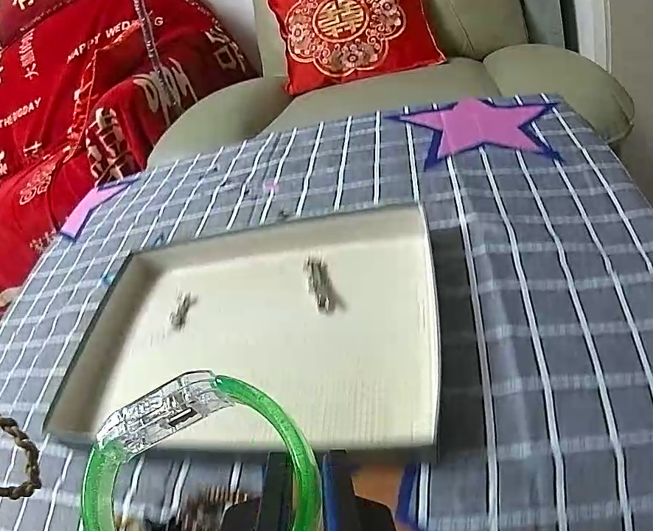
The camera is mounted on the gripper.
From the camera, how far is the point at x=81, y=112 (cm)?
113 cm
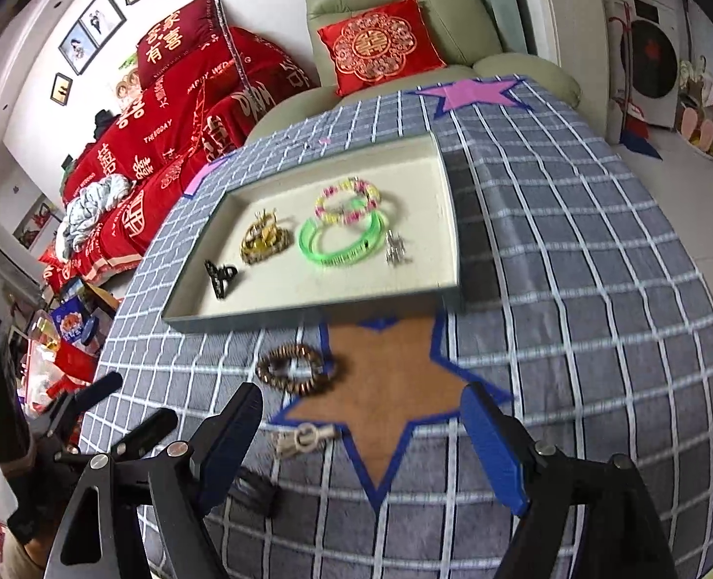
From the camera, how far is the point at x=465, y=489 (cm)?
13 cm
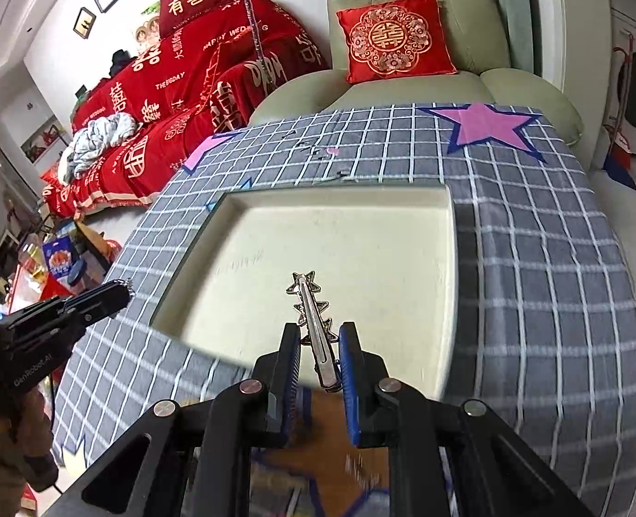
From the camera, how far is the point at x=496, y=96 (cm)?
57 cm
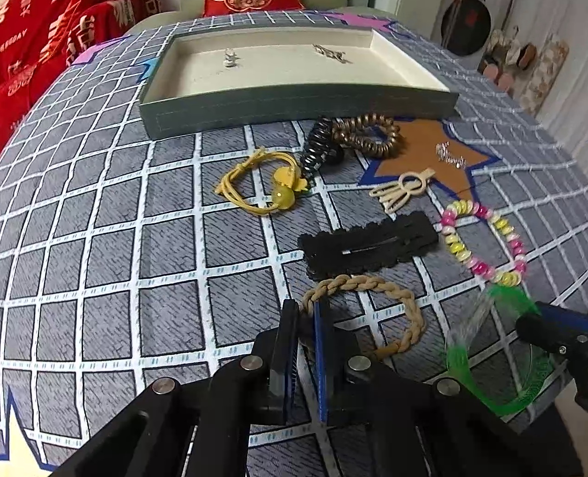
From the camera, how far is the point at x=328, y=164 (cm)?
19 cm
